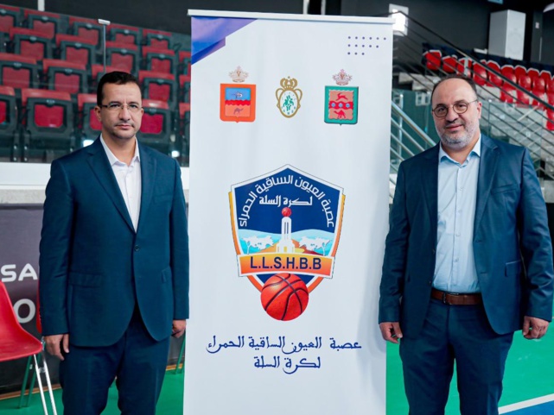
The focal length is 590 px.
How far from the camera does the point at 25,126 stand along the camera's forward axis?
15.2ft

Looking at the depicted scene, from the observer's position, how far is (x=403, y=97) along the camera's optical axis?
235 inches

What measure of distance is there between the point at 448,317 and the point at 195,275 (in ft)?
3.57

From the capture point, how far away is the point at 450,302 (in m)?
2.25

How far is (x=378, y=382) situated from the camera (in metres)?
2.66

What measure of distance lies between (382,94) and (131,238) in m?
1.27

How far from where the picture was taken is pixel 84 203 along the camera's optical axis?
6.78ft

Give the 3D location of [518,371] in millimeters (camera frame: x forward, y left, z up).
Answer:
(4435, -1809, -1232)

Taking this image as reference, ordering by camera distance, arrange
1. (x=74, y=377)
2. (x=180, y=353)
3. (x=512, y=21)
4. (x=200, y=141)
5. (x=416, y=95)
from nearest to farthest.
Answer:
(x=74, y=377) → (x=200, y=141) → (x=180, y=353) → (x=416, y=95) → (x=512, y=21)

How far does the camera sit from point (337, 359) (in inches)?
105

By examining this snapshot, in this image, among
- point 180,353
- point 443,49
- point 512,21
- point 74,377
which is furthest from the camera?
point 512,21

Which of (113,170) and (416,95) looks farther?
(416,95)

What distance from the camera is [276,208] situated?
2641 millimetres

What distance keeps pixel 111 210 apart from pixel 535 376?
3559 millimetres

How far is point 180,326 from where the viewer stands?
2.31m

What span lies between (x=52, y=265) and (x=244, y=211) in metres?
0.88

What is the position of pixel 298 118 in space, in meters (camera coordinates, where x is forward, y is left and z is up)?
(2.64, -0.10, 0.40)

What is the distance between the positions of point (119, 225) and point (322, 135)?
40.0 inches

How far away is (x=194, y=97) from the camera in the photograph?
2608 millimetres

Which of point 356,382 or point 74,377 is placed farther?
point 356,382

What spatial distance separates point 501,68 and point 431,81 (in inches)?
117

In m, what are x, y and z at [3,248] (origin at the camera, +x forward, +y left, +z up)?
(3.72, 1.71, -0.25)

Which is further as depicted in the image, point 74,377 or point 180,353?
point 180,353
